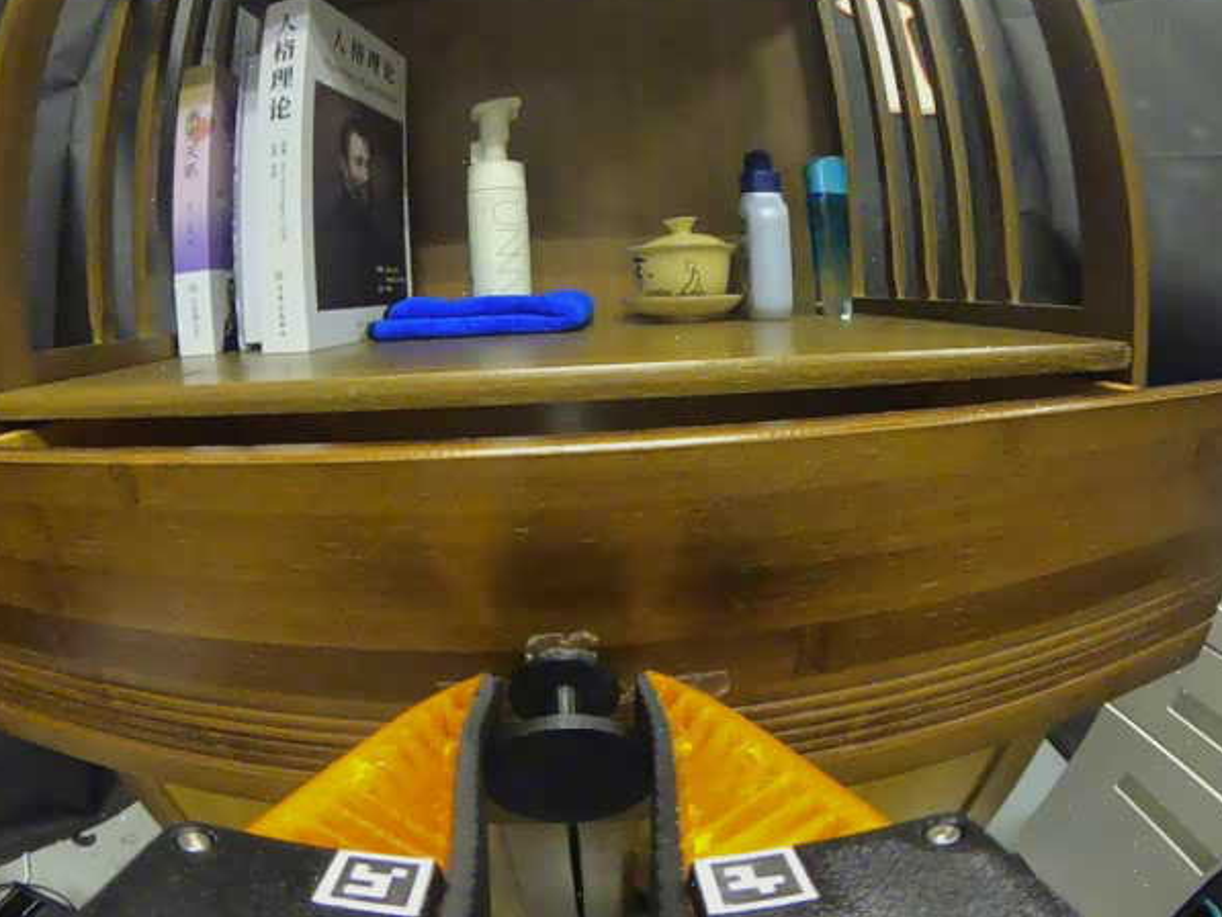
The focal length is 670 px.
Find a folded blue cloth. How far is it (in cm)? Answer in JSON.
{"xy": [484, 314], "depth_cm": 43.3}
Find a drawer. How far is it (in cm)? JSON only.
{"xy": [545, 563], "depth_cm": 15.3}
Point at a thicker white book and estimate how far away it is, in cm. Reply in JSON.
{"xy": [320, 175], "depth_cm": 37.3}
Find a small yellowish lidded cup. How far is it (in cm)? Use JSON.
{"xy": [682, 267], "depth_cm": 44.5}
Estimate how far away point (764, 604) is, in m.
0.156
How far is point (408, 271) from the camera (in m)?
0.521
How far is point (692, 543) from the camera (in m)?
0.153
